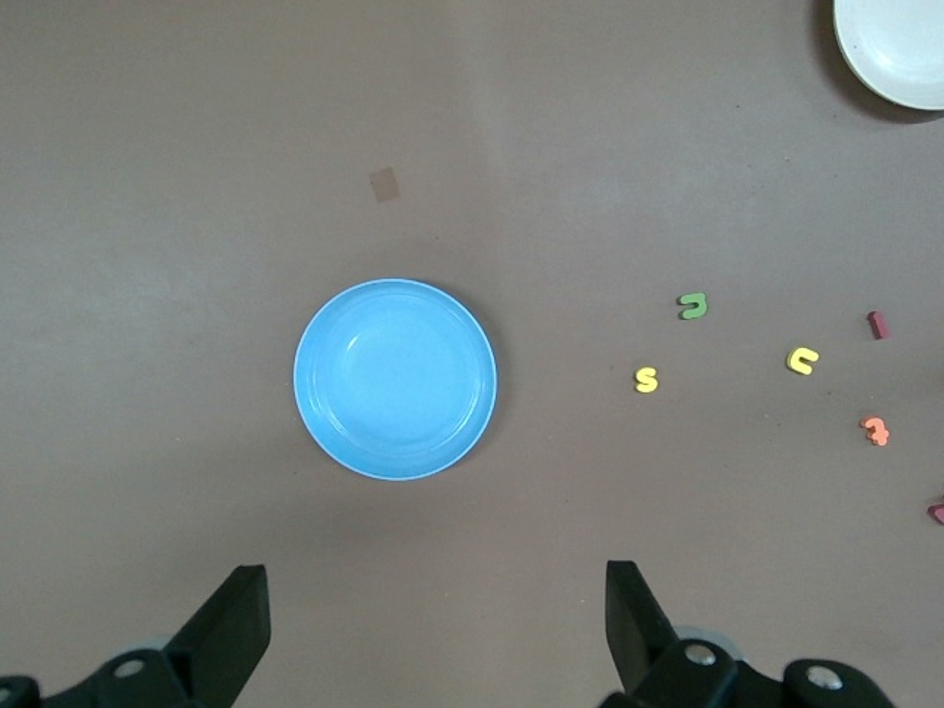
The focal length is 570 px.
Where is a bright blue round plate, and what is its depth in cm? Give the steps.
Position in the image: (394, 360)
Endpoints: (295, 379), (496, 379)
Apparent size = 496 - 295 = 201 px
True size: about 19.7 cm
Depth = focal length * true size / apparent size = 570 * 19.7 / 201 = 55.9 cm
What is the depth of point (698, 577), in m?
0.598
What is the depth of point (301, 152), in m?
0.554
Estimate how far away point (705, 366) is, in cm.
57.1
